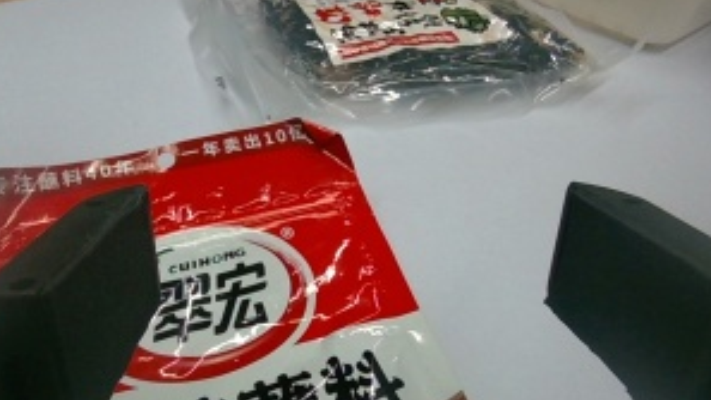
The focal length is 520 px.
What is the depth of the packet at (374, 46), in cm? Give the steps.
Real span ≈ 24.9 cm
Edges: (197, 54), (572, 39)
Apparent span = √((572 − 197)² + (54 − 39)²) = 375 px
Distance from the camera = focal length × real span / apparent span = 520 × 24.9 / 375 = 34.5 cm
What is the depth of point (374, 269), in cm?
21.1
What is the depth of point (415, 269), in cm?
22.2
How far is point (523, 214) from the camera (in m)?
0.252
